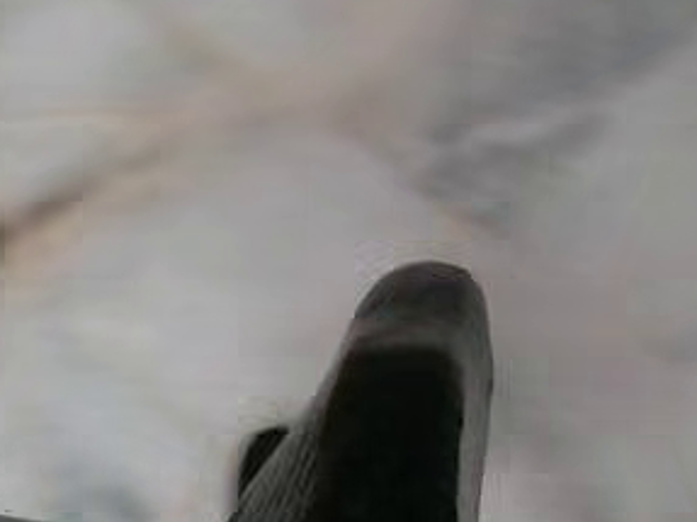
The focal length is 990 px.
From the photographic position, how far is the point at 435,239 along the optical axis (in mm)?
704

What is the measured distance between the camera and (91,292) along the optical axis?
80.0cm

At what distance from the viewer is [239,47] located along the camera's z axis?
31.48 inches

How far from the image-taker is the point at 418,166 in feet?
2.392

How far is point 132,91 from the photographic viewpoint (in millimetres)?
820

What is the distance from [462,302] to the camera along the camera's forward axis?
9.6cm

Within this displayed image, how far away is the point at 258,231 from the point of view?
0.766m

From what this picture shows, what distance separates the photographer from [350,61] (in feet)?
2.527

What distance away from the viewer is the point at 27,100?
0.848 metres

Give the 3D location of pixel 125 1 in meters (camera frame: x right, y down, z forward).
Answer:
(-0.183, -0.216, 0.834)

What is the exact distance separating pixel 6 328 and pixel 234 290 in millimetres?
195

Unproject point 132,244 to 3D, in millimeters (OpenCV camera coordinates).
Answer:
(-167, -13, 798)

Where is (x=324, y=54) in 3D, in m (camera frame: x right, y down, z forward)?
(-0.018, -0.163, 0.778)

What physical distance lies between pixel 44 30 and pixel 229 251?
26.2 cm
